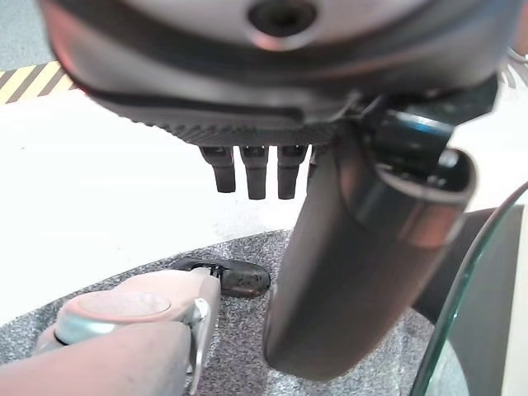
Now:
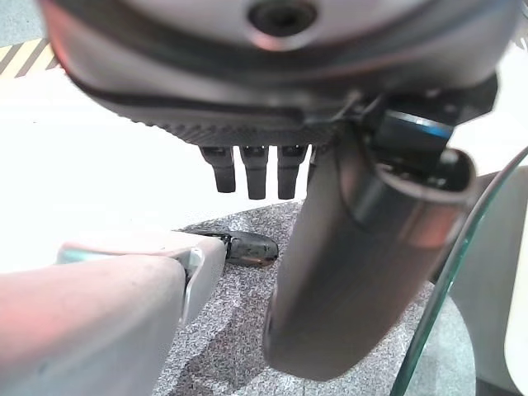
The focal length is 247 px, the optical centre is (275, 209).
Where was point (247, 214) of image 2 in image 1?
[238, 242]
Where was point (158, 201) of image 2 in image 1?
[148, 229]
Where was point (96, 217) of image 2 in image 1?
[81, 246]
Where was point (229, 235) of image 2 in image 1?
[220, 265]
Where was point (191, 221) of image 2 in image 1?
[181, 250]
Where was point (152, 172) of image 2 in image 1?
[142, 200]
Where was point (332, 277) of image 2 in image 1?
on the gripper
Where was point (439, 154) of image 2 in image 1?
on the gripper
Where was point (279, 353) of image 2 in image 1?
on the gripper
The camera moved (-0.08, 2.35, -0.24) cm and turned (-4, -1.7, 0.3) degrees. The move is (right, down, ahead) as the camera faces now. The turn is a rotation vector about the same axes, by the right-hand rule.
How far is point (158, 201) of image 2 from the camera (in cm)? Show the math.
Match in image 1: (148, 229)
Lens distortion: small
Corrected for the turn = (148, 229) rotated by (4, 1.7, -0.3) degrees = (158, 212)
Parallax in y = 212 - 201 = 11 px
Pixels from centre = 212 - 209 = 3 px
Depth = (focal length · move down - pixels from centre · move ahead) / parallax = (247 · 2.35 - 3 · (-0.24)) / 11 = (580.45 - (-0.72)) / 11 = 581.17 / 11 = 52.8 cm
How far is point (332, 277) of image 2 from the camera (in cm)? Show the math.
Match in image 1: it moves with the camera, so can't triangulate
Depth by eye ≈ 6.3 cm
